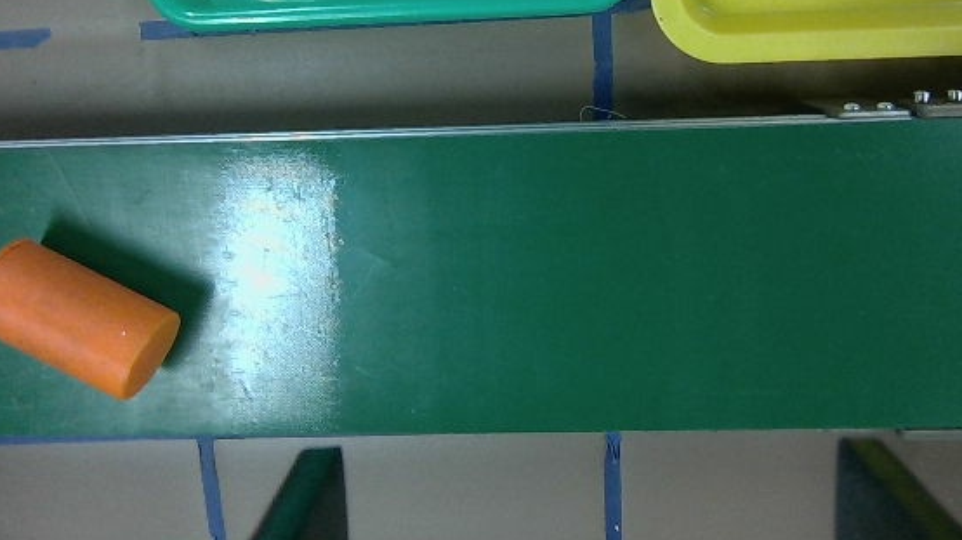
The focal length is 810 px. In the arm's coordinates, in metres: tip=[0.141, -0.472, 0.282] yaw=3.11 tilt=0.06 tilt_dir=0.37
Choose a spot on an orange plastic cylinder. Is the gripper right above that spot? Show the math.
Orange plastic cylinder: at (33, 299)
Spot straight below the gripper: (580, 230)
Offset right in the image: about -0.249 m
Offset up in the image: about -0.026 m
Image right, in the arm's axes = (cos(yaw), sin(yaw)) = (cos(3.11), sin(3.11)) = (-1.000, 0.032)
Image up, in the arm's axes = (-sin(yaw), cos(yaw)) = (-0.032, -1.000)
Move = offset right * image right + offset up * image up = -0.249 * (-1.000, 0.032) + (-0.026) * (-0.032, -1.000) = (0.250, 0.018) m
Target = tip + move = (0.141, -0.472) + (0.250, 0.018) = (0.391, -0.454) m
Distance to move = sqrt(0.250^2 + 0.018^2) = 0.251 m
Lined up (within 0.02 m)? 0.251 >= 0.02, so no
